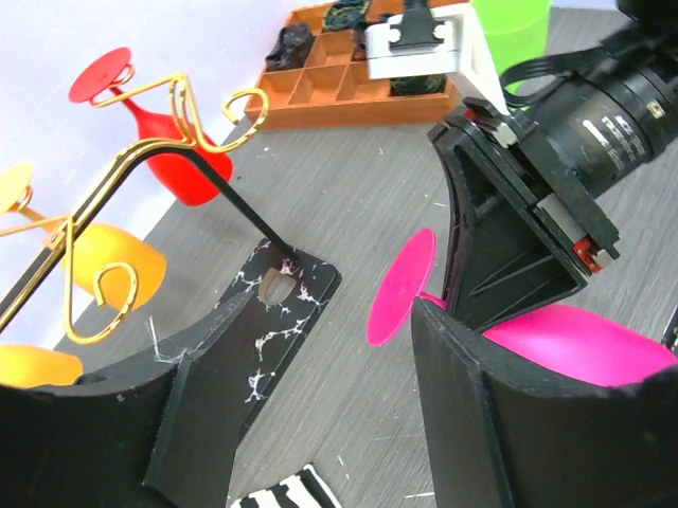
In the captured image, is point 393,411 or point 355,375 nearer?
point 393,411

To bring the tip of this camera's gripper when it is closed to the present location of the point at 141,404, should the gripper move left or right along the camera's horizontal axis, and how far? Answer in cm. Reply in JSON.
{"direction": "left", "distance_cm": 2.8}

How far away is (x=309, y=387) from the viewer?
1.581 ft

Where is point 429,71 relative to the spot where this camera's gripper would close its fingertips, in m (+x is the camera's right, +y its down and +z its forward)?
(0.041, -0.097, 0.029)

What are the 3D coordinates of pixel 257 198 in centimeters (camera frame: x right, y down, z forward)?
(-12.9, -9.1, 65.8)

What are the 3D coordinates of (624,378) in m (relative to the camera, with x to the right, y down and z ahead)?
(0.146, 0.062, 0.209)

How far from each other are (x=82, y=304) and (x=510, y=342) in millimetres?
698

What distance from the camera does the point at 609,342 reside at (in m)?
0.222

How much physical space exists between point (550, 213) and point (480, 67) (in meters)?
0.073

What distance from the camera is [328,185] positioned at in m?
0.616

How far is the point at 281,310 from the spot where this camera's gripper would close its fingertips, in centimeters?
38.3

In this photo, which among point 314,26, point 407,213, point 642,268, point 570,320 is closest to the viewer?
point 570,320

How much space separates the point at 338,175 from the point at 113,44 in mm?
371

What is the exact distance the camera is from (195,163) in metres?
0.378

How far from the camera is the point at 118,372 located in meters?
0.077

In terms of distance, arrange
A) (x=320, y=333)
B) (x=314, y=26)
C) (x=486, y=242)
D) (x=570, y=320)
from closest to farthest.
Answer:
(x=486, y=242) < (x=570, y=320) < (x=320, y=333) < (x=314, y=26)

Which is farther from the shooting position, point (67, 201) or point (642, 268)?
point (67, 201)

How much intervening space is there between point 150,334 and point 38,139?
311 millimetres

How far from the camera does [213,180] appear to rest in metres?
0.400

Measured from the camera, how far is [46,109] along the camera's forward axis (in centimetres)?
55.6

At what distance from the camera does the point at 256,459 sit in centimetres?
46.5

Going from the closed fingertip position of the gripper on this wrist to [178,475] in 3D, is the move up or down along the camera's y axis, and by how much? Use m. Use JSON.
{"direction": "down", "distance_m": 0.025}

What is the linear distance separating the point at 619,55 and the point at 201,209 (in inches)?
24.56

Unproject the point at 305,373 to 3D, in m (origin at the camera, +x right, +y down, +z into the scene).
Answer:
(-0.040, 0.139, 0.493)

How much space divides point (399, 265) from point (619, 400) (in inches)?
8.71

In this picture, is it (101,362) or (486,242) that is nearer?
(486,242)

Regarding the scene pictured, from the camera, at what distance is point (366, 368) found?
18.49 inches
